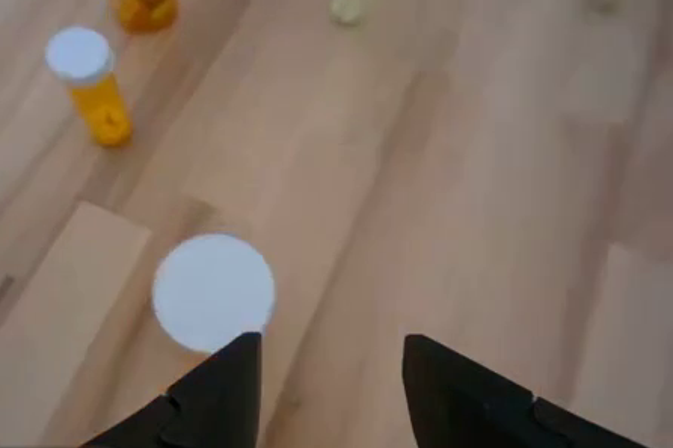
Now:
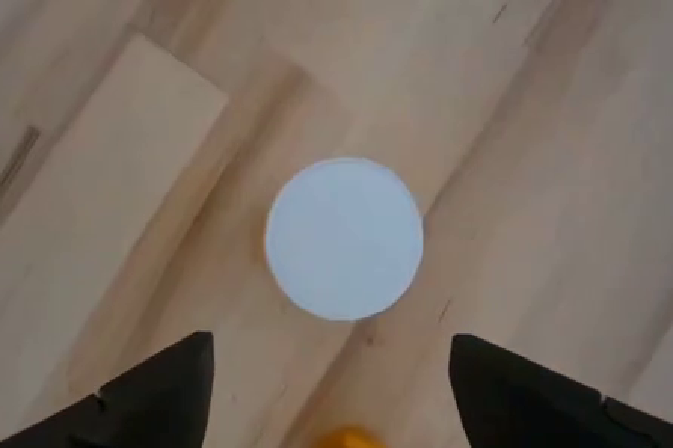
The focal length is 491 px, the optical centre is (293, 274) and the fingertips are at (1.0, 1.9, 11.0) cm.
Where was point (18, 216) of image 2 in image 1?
out of view
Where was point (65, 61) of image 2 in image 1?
[32, 228]
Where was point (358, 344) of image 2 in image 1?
[286, 411]
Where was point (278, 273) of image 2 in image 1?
[176, 336]
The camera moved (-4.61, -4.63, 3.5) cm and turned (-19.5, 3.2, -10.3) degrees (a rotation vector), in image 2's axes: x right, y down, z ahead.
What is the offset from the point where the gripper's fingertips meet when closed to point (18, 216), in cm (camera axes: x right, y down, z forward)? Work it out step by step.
Same point in image 1: out of view, so can't triangulate
Depth ≈ 16.5 cm
Right of the camera = (x − centre x) × depth ÷ focal length = (18 − 293) × 16.5 ÷ 491 = -9.2 cm
Down from the camera = (y − centre y) × depth ÷ focal length = (216 − 274) × 16.5 ÷ 491 = -1.9 cm
Offset = (right, down, depth) − fingertips = (-9.2, -1.9, 16.5) − (1.0, 1.9, 11.0) = (-10.2, -3.8, 5.5) cm
Between the fingers? no
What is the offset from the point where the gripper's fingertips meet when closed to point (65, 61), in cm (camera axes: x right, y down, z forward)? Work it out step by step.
Same point in image 1: (32, 228)
Lens distortion: small
Corrected for the turn = (32, 228) rotated by (19.5, -3.2, 10.3) degrees = (-7, -16)
Shift in y = -16 − 61 = -77 px
Pixels from centre = -16 − 274 = -290 px
Depth = (focal length × move down − pixels from centre × move ahead) ÷ shift = (491 × (-4.63) − (-290) × 3.5) ÷ (-77) = (-2273.33 − (-1015)) ÷ (-77) = -1258.33 ÷ (-77) = 16.3 cm
Right of the camera ≈ -7.6 cm
Down from the camera ≈ -7.2 cm
Offset = (right, down, depth) − fingertips = (-7.6, -7.2, 16.3) − (1.0, 1.9, 11.0) = (-8.6, -9.1, 5.3) cm
Between the fingers? no
